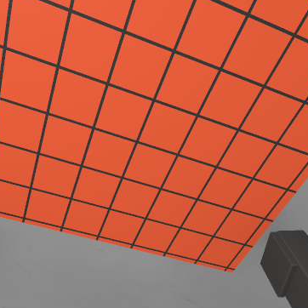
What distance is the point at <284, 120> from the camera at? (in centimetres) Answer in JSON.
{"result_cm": 9.2}
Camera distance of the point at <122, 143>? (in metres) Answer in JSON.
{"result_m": 0.090}
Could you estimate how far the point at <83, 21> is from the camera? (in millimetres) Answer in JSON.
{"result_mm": 73}
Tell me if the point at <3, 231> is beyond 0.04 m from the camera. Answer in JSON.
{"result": true}
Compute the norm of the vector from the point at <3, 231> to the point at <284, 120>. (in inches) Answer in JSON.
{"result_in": 4.1}
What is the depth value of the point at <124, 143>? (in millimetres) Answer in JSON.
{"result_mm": 90}
